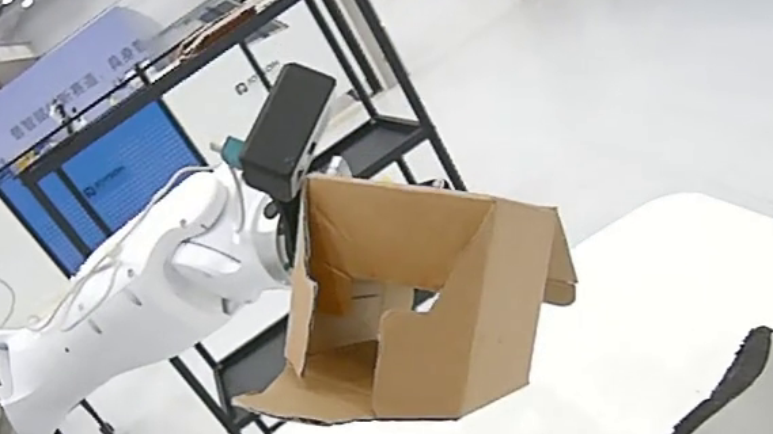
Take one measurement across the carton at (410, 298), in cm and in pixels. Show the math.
Real size ≈ 8.7 cm
Edges: (395, 420), (424, 187)
Size in pixels = √((424 - 395)² + (420 - 187)²) = 235 px
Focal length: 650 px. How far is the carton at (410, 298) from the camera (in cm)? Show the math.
Distance from the camera = focal length × real size / size in pixels = 650 × 8.7 / 235 = 24.1 cm
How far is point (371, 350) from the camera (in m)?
0.273
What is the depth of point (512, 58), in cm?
390.5
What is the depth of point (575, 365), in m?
0.620
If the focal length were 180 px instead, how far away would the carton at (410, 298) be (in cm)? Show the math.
Distance from the camera = focal length × real size / size in pixels = 180 × 8.7 / 235 = 6.7 cm
